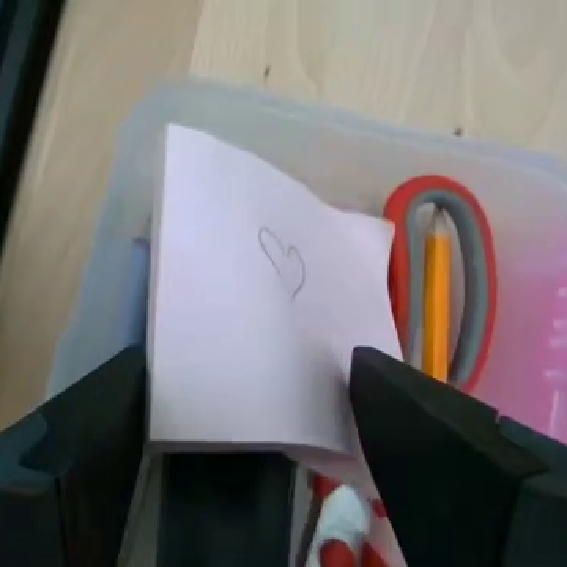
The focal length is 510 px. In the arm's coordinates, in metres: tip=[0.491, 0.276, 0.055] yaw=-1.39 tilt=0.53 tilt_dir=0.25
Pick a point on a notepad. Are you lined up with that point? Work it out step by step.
Notepad: at (252, 307)
Where the gripper would land: (257, 372)
Gap right in the image ≈ -0.001 m
Gap up in the image ≈ 0.014 m
Image right, in the arm's axes = (cos(yaw), sin(yaw)) = (cos(-1.39), sin(-1.39)) = (0.180, -0.984)
Image up, in the arm's axes = (-sin(yaw), cos(yaw)) = (0.984, 0.180)
Move = gap right · image right + gap up · image up = -0.001 · (0.180, -0.984) + 0.014 · (0.984, 0.180) = (0.014, 0.004) m
Goal = tip + move = (0.491, 0.276) + (0.014, 0.004) = (0.505, 0.280) m
Distance to move = √(0.014² + 0.004²) = 0.015 m
Lined up (within 0.02 m)? 0.015 < 0.02, so yes
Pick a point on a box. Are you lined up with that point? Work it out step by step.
Box: at (522, 188)
Where the gripper would land: (257, 372)
Gap right in the image ≈ 0.088 m
Gap up in the image ≈ 0.059 m
Image right, in the arm's axes = (cos(yaw), sin(yaw)) = (cos(-1.39), sin(-1.39)) = (0.180, -0.984)
Image up, in the arm's axes = (-sin(yaw), cos(yaw)) = (0.984, 0.180)
Move = gap right · image right + gap up · image up = 0.088 · (0.180, -0.984) + 0.059 · (0.984, 0.180) = (0.074, -0.076) m
Goal = tip + move = (0.491, 0.276) + (0.074, -0.076) = (0.565, 0.200) m
Distance to move = √(0.074² + (-0.076)²) = 0.106 m
Lined up (within 0.02 m)? 0.106 ≥ 0.02, so no
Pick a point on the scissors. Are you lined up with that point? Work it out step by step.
Scissors: at (471, 284)
Where the gripper would land: (257, 372)
Gap right in the image ≈ 0.065 m
Gap up in the image ≈ 0.027 m
Image right, in the arm's axes = (cos(yaw), sin(yaw)) = (cos(-1.39), sin(-1.39)) = (0.180, -0.984)
Image up, in the arm's axes = (-sin(yaw), cos(yaw)) = (0.984, 0.180)
Move = gap right · image right + gap up · image up = 0.065 · (0.180, -0.984) + 0.027 · (0.984, 0.180) = (0.038, -0.059) m
Goal = tip + move = (0.491, 0.276) + (0.038, -0.059) = (0.529, 0.217) m
Distance to move = √(0.038² + (-0.059)²) = 0.070 m
Lined up (within 0.02 m)? 0.070 ≥ 0.02, so no
